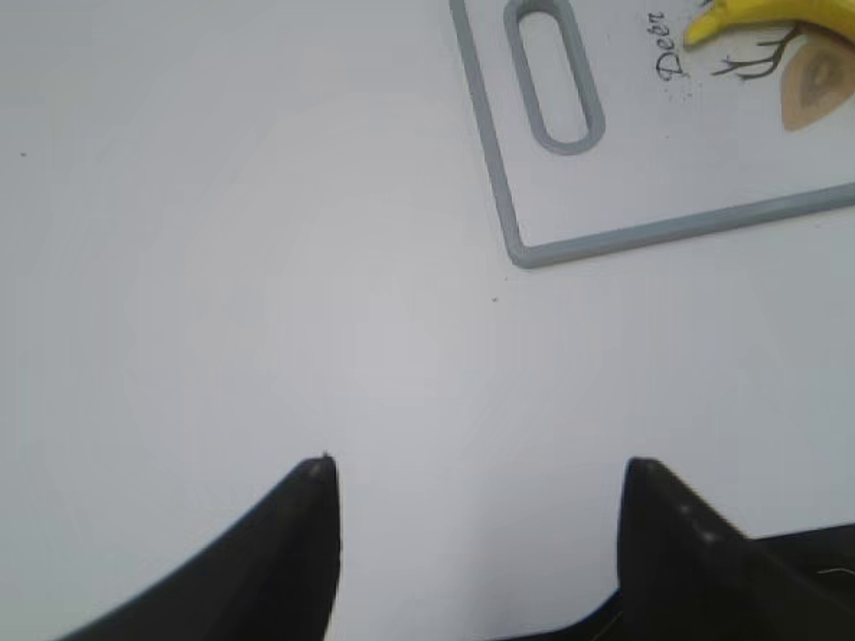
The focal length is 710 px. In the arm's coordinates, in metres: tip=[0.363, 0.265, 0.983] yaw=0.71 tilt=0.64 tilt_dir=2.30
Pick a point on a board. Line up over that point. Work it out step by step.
Board: pixel (649, 238)
Spot straight below the gripper: (475, 525)
Offset right in the image: about 0.088 m
Offset up in the image: about 0.143 m
Image right, in the arm's axes = (cos(yaw), sin(yaw)) = (cos(0.71), sin(0.71)) = (0.758, 0.652)
Image up, in the arm's axes = (-sin(yaw), cos(yaw)) = (-0.652, 0.758)
Move = offset right * image right + offset up * image up = 0.088 * (0.758, 0.652) + 0.143 * (-0.652, 0.758) = (-0.027, 0.166) m
Goal = tip + move = (0.363, 0.265) + (-0.027, 0.166) = (0.336, 0.431) m
Length of the move = sqrt((-0.027)^2 + 0.166^2) = 0.168 m
Already lined up (within 0.02 m)? 0.168 >= 0.02, so no
